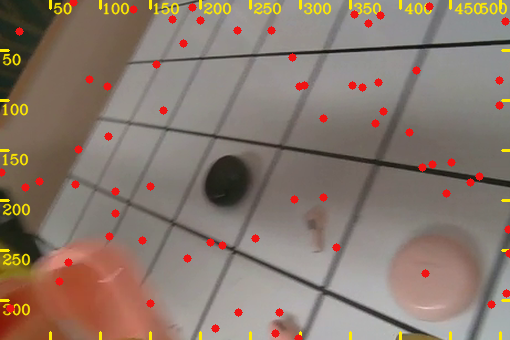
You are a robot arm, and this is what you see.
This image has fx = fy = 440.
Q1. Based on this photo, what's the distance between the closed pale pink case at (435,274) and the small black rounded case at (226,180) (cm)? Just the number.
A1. 20.6

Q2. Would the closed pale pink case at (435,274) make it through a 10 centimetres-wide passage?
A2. Yes

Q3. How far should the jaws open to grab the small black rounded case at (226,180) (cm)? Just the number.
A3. 4.3

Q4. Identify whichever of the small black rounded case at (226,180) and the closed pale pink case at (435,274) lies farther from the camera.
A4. small black rounded case

